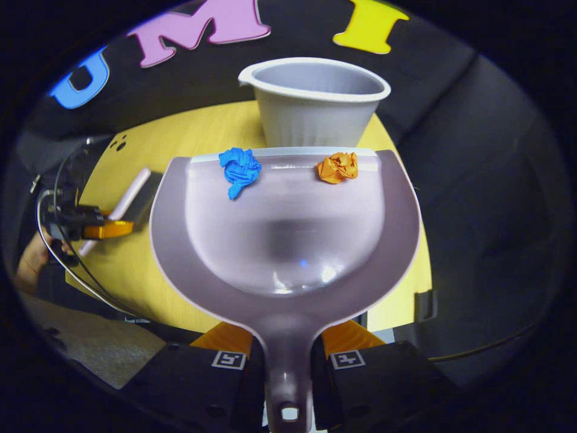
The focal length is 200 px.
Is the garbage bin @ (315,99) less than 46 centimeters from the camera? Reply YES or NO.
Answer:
YES
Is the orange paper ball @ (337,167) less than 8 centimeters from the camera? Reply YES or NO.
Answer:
NO
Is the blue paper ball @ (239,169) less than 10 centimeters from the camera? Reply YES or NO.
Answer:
NO
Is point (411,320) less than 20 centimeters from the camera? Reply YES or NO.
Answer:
NO
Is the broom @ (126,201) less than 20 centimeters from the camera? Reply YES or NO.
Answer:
NO
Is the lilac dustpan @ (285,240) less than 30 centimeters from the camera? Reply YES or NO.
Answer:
YES
